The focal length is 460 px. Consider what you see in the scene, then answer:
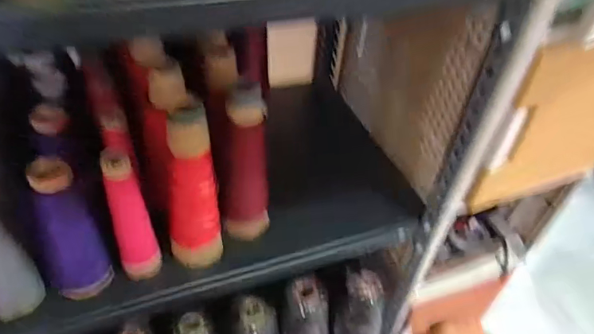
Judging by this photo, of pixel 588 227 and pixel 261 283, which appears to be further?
pixel 588 227

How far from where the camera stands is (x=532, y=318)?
155.2 cm

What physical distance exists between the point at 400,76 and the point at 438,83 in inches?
3.34

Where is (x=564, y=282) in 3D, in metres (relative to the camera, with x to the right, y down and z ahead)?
(1.146, 0.495, 1.981)

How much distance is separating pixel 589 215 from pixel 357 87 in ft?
4.93

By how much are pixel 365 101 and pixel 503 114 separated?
0.32 meters

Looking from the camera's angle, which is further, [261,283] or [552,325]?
[552,325]

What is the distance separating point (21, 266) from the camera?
517 mm

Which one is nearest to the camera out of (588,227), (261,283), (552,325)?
(261,283)

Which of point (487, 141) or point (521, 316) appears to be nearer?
point (487, 141)

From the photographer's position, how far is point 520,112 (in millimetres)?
584

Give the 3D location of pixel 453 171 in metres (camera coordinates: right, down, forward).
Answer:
(0.215, 0.006, 0.637)

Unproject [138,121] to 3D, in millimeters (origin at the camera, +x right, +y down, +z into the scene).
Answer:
(-193, -56, 566)

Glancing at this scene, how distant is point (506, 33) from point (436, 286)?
0.55 metres

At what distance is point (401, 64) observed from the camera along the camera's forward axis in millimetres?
734

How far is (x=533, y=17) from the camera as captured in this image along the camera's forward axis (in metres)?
0.50

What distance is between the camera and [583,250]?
1920 mm

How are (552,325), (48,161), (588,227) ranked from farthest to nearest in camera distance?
(588,227), (552,325), (48,161)

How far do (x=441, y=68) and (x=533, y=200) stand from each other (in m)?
0.43

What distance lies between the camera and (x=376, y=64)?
0.80 m

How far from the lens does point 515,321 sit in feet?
5.18

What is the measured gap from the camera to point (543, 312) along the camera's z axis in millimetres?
1529

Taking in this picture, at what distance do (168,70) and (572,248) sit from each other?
198.6 centimetres
